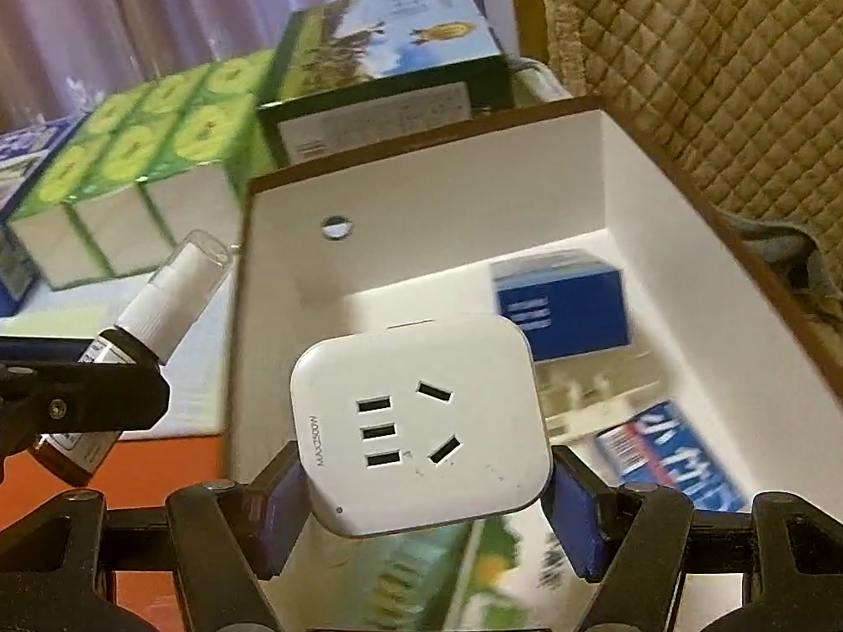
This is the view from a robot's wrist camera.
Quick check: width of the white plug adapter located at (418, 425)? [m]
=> Best guess: 0.049 m.
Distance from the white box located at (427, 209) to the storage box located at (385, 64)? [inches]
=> Straight line: 5.4 in.
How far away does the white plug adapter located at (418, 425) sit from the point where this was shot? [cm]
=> It's about 12.3 cm away.
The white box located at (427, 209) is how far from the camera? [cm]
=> That's 43.2 cm.
